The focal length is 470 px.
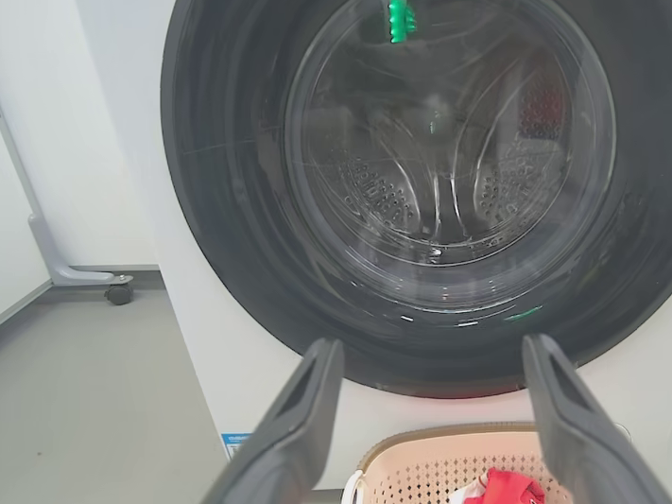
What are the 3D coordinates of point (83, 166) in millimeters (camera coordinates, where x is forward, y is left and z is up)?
(987, 475, 161)

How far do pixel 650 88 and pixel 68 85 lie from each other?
0.93 metres

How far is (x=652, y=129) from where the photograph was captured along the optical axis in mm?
319

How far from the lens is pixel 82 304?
3.790 ft

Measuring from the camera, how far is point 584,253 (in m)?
0.37

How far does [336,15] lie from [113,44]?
17.8cm

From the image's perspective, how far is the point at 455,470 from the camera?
1.646 ft

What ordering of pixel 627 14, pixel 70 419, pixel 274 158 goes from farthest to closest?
pixel 70 419 → pixel 274 158 → pixel 627 14

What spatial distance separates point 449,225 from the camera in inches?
17.87

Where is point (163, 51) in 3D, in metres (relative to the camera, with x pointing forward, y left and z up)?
(0.391, 0.131, 0.154)

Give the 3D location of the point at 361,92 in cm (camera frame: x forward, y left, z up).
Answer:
(40.7, -2.3, 13.7)

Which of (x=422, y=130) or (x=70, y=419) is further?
(x=70, y=419)

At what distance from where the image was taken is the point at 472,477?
19.66 inches

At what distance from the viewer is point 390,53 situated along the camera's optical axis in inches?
15.19

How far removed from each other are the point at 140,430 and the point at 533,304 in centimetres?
63.0

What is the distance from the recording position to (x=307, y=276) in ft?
1.42

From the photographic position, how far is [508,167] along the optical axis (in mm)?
415

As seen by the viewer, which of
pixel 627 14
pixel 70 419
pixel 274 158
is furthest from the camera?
pixel 70 419

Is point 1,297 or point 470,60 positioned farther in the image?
point 1,297

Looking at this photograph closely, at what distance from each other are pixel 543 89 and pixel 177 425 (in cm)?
69.0

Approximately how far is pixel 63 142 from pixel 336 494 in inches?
31.76

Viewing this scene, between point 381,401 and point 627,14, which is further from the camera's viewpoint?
point 381,401

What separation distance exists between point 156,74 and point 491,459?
0.49 meters
